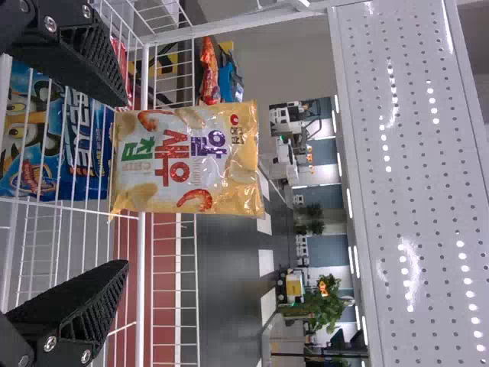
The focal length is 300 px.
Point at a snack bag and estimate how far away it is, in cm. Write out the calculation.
Location: (187, 160)
Edge pixels: (115, 166), (257, 159)
Span in pixels = √((257 − 115)² + (166 − 159)²) = 142 px
Real span ≈ 20.5 cm
Distance from the camera = focal length × real span / span in pixels = 300 × 20.5 / 142 = 43.3 cm
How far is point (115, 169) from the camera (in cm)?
43.3
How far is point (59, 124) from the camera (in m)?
0.442
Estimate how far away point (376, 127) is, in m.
0.449
